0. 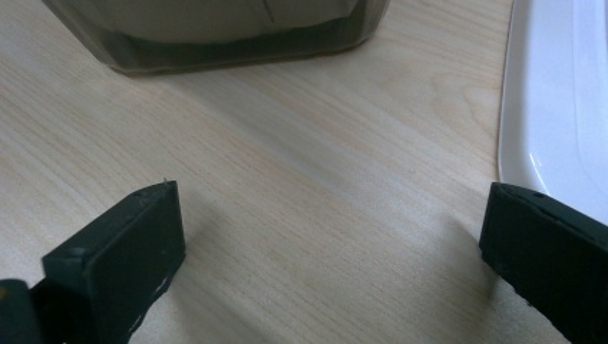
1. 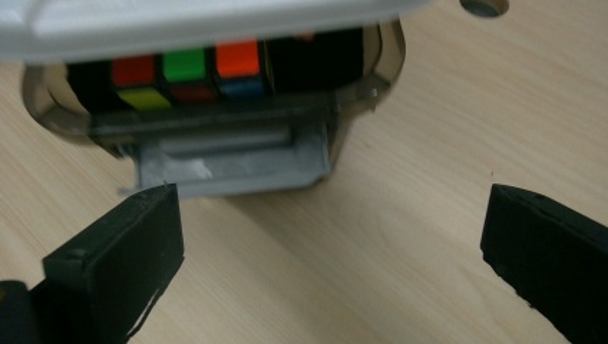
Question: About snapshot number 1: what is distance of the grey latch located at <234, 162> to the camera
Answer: 7.1 inches

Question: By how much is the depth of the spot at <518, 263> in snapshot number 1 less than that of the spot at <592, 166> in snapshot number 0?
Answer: 1.1 inches

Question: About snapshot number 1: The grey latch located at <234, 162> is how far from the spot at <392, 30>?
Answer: 4.2 inches

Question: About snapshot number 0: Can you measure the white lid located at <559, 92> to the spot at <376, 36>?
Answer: 2.9 inches

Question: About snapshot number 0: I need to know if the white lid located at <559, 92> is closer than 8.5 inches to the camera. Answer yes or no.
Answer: Yes

